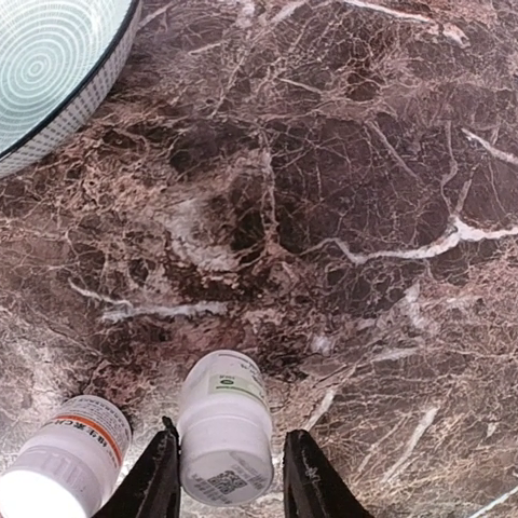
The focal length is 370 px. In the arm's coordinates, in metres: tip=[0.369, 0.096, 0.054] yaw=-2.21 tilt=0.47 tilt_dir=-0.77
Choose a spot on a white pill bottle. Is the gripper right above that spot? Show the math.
White pill bottle: at (225, 421)
Going straight down, the gripper lands at: (232, 447)
Gap right in the image ≈ -0.002 m
Gap up in the image ≈ 0.010 m
Image right, in the arm's axes = (cos(yaw), sin(yaw)) = (cos(-2.21), sin(-2.21)) = (-0.597, -0.803)
Image up, in the arm's axes = (-sin(yaw), cos(yaw)) = (0.803, -0.597)
Move = gap right × image right + gap up × image up = -0.002 × (-0.597, -0.803) + 0.010 × (0.803, -0.597) = (0.009, -0.004) m
Target = tip + move = (0.369, 0.096) + (0.009, -0.004) = (0.378, 0.092) m
Length of the move = √(0.009² + (-0.004)²) = 0.010 m
Lined up (within 0.02 m)? 0.010 < 0.02, so yes
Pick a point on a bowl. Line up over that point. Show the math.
Bowl: at (1, 78)
Going straight down, the gripper lands at: (232, 447)
Gap right in the image ≈ -0.091 m
Gap up in the image ≈ 0.127 m
Image right, in the arm's axes = (cos(yaw), sin(yaw)) = (cos(-2.21), sin(-2.21)) = (-0.597, -0.803)
Image up, in the arm's axes = (-sin(yaw), cos(yaw)) = (0.803, -0.597)
Move = gap right × image right + gap up × image up = -0.091 × (-0.597, -0.803) + 0.127 × (0.803, -0.597) = (0.156, -0.003) m
Target = tip + move = (0.369, 0.096) + (0.156, -0.003) = (0.525, 0.093) m
Length of the move = √(0.156² + (-0.003)²) = 0.156 m
Lined up already (within 0.02 m)? 0.156 ≥ 0.02, so no
